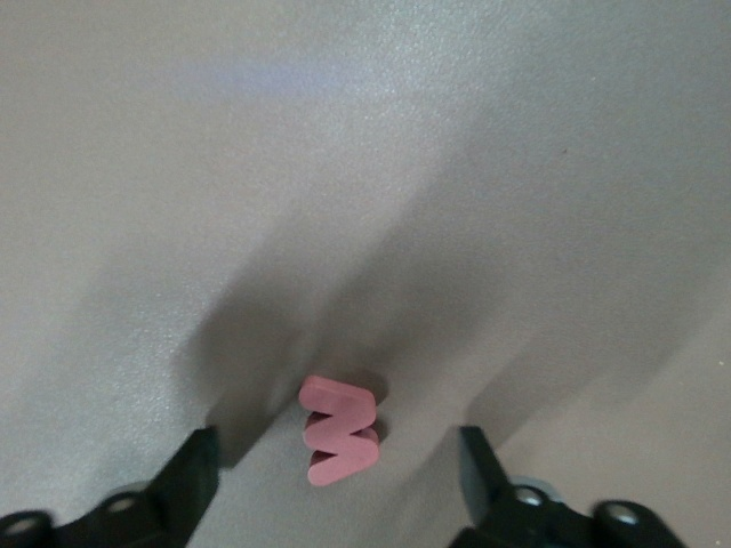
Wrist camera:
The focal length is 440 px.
[request] Tell me the gap between the fingertips and the small pinkish-red zigzag letter.
[reply] 1.8cm
